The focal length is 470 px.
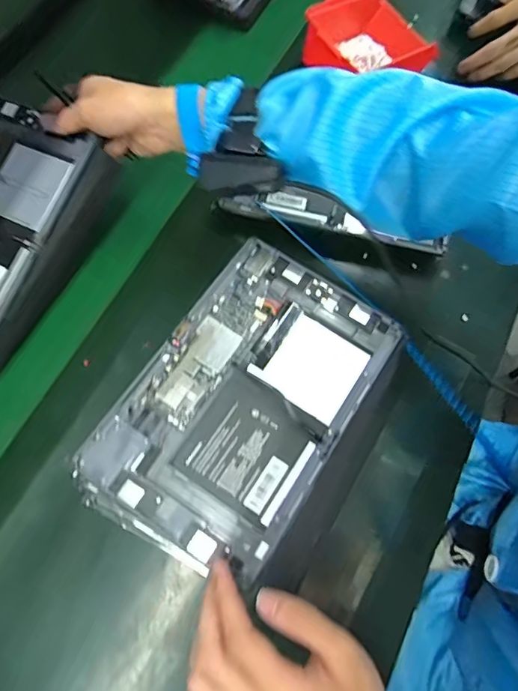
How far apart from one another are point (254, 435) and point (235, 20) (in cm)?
58.6

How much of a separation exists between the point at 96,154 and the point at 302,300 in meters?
0.237

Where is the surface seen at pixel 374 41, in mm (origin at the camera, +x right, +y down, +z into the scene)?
(155, -407, 633)

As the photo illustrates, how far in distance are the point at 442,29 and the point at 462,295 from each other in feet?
1.561

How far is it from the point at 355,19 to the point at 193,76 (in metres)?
0.530

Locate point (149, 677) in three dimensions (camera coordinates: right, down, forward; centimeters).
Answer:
(-8.9, 26.9, 38.2)

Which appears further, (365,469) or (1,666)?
(365,469)

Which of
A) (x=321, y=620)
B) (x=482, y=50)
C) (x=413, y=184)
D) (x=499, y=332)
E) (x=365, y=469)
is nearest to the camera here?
(x=321, y=620)

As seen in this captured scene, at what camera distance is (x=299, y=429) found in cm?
38.7

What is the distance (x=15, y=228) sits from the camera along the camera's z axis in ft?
1.478

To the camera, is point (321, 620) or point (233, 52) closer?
point (321, 620)

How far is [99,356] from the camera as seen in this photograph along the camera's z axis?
0.476 m

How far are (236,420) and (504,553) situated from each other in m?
0.231

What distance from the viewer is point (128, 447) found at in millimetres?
374

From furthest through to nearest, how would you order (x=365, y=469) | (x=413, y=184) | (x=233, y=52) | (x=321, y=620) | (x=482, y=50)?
(x=233, y=52) > (x=365, y=469) > (x=482, y=50) > (x=413, y=184) > (x=321, y=620)

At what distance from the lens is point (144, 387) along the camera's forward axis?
0.394 meters

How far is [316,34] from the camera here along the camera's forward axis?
0.569 meters

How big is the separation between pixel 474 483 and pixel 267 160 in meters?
0.397

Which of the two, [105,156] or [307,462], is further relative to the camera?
[105,156]

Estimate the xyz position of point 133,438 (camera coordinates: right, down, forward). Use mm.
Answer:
(-100, 74, 377)

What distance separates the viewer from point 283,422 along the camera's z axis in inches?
15.32

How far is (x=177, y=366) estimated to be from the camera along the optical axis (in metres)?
0.402

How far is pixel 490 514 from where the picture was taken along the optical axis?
0.485 metres
